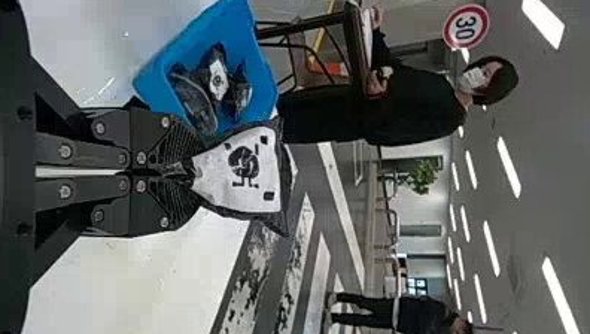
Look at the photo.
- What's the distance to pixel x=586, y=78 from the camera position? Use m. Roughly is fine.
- It's roughly 3.05 m from the lens.
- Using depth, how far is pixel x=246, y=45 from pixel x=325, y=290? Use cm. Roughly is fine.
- My estimate is 381 cm.
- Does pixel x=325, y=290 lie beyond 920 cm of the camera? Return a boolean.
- False
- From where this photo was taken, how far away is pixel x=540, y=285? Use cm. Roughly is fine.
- 424 cm or so.
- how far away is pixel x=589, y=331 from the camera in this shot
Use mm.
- Close to 3191 mm.
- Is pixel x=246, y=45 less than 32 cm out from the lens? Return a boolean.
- False
